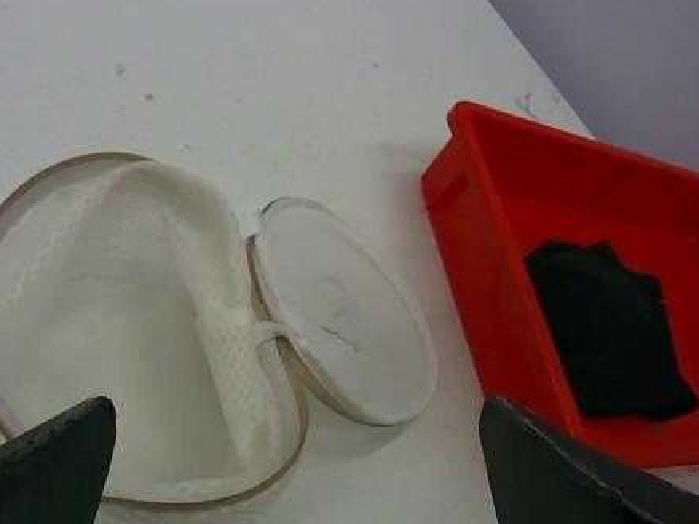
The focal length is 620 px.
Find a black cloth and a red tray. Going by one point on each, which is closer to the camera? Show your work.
Black cloth: pixel (605, 312), depth ≈ 47.5 cm
Red tray: pixel (513, 184), depth ≈ 56.8 cm
Compare the depths: 47.5 < 56.8
Answer: black cloth
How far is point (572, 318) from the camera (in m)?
0.474
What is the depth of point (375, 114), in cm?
55.3
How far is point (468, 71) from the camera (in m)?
0.677
